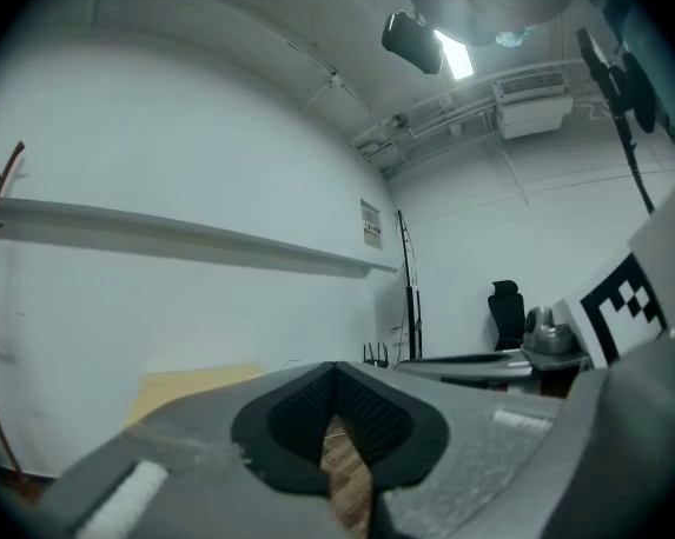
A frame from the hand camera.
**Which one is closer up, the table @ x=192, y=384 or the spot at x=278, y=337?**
The nearer one is the table @ x=192, y=384.

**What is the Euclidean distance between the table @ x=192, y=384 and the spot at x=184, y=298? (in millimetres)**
About 433 mm.

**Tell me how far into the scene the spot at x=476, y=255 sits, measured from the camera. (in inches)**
Looks like 70.9 in.

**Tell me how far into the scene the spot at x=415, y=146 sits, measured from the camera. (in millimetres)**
About 2276 mm.

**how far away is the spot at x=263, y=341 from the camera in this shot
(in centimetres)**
I'd say 101.4 cm.

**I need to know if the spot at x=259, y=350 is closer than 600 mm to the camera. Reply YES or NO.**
NO

